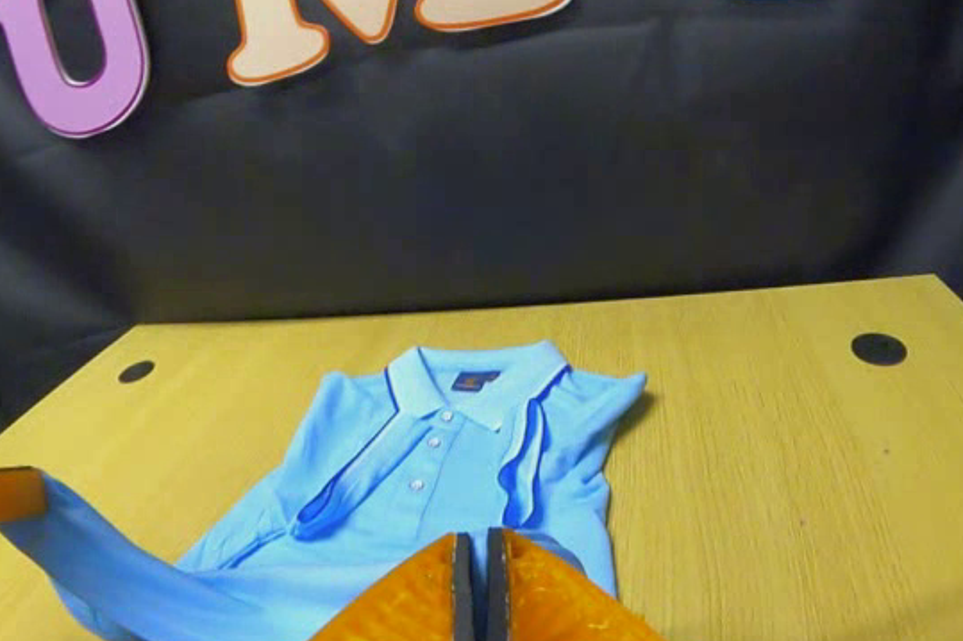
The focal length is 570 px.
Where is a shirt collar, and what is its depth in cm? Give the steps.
Pixel: (524, 365)
Edges: (392, 391), (549, 385)
Apparent span = sqrt((549 - 392)^2 + (391 - 385)^2) = 157 px
Physical span: about 13.9 cm
Depth = focal length * physical span / apparent span = 570 * 13.9 / 157 = 50.5 cm
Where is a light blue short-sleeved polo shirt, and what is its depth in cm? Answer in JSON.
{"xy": [445, 445], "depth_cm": 42.5}
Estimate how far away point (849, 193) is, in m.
0.514
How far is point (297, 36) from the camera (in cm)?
49.7
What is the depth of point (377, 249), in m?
0.619
